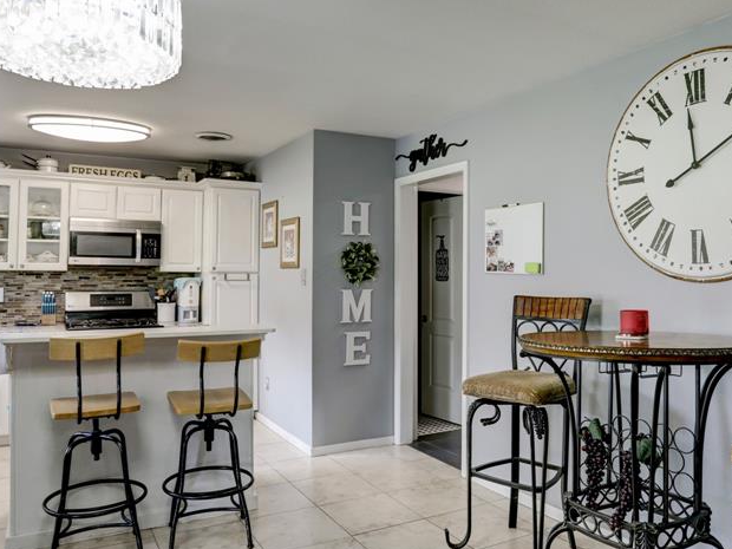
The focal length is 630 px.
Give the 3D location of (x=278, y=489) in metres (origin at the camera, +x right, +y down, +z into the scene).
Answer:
(-0.54, 1.33, 3.95)

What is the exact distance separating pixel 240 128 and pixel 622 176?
2.80m

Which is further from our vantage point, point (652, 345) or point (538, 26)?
point (538, 26)

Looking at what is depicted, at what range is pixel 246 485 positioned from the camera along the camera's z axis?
3325 millimetres

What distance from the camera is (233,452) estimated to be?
3138mm

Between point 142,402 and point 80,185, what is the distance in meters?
2.78

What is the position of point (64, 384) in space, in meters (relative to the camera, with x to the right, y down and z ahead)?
(-1.49, 0.54, 3.19)

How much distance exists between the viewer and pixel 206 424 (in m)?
3.16

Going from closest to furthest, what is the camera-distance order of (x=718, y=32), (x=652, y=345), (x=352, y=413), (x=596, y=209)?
1. (x=652, y=345)
2. (x=718, y=32)
3. (x=596, y=209)
4. (x=352, y=413)

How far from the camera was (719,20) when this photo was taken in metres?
2.63

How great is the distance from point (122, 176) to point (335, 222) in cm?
219

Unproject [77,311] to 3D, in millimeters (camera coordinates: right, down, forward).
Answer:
(-2472, 312, 5500)

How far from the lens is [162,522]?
3.41 meters

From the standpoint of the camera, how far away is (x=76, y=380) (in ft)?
10.5

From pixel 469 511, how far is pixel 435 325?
115 inches

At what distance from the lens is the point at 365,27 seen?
9.13 ft

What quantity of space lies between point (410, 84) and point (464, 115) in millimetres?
745

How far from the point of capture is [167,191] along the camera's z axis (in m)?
5.72

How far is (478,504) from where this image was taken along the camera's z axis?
147 inches

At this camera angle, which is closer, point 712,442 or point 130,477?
point 712,442

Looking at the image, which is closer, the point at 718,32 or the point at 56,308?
the point at 718,32

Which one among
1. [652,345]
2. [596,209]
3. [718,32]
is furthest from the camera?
[596,209]

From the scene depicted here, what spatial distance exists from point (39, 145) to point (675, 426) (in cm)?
519
